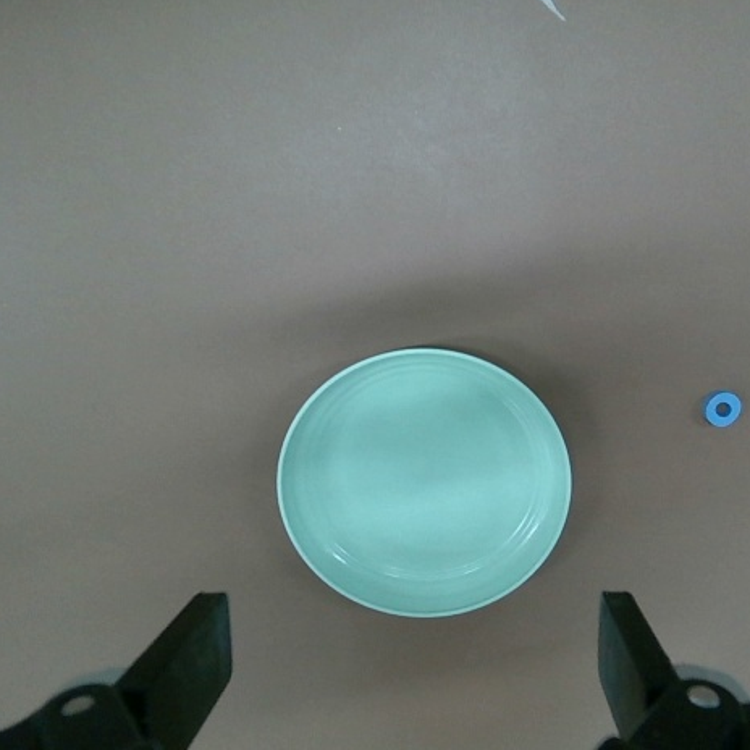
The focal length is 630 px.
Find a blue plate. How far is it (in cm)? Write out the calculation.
Pixel: (424, 463)
Endpoints: (278, 483), (569, 483)
Size in the image = 569 - 278 = 291 px
Real size ≈ 19.6 cm
Depth = focal length * real size / size in the image = 630 * 19.6 / 291 = 42.4 cm
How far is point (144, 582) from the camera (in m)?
0.46
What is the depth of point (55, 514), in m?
0.45
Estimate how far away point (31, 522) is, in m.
0.45
